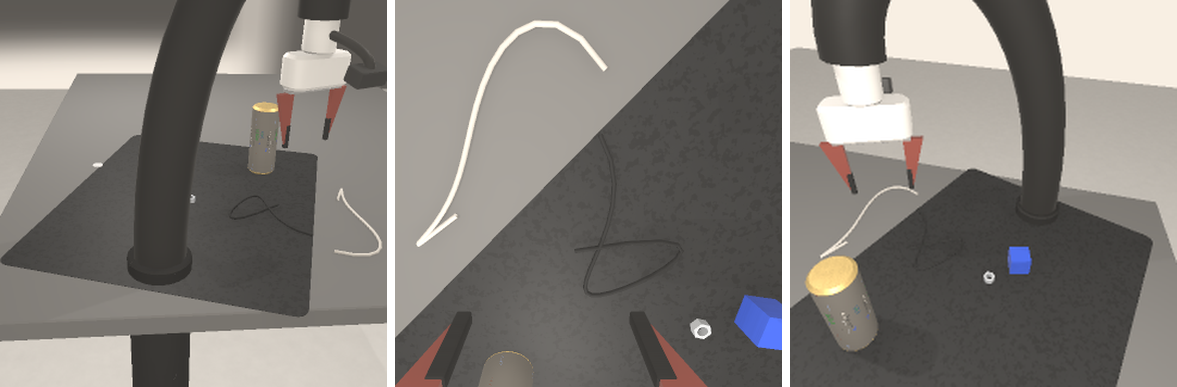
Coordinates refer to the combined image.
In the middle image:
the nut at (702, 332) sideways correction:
Right 15.4 centimetres
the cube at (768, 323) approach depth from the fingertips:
8.8 centimetres
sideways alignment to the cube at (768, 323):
Right 19.2 centimetres
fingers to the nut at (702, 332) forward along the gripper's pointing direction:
11.6 centimetres
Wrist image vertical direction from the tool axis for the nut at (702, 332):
Down
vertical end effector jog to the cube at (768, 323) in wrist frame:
Down 7.8 centimetres
